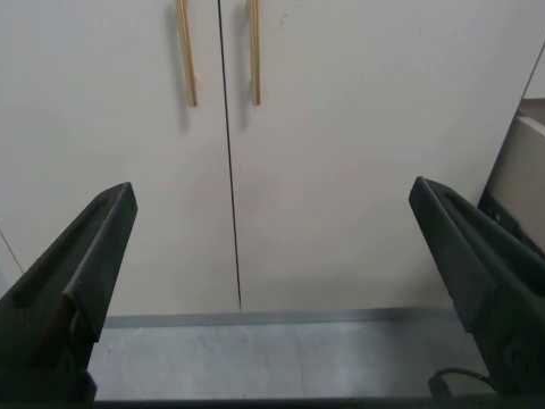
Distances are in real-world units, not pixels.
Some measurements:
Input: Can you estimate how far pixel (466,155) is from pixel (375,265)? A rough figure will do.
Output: Roughly 0.26 metres in a straight line.
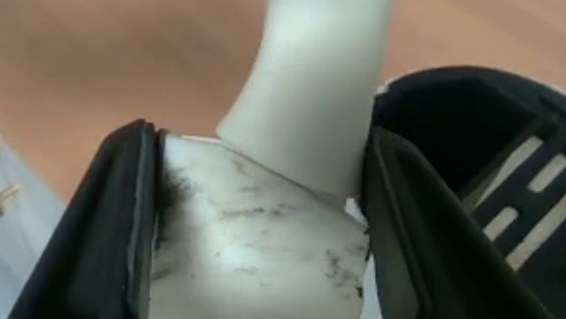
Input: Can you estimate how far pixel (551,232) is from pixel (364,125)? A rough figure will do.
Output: Roughly 0.21 metres in a straight line.
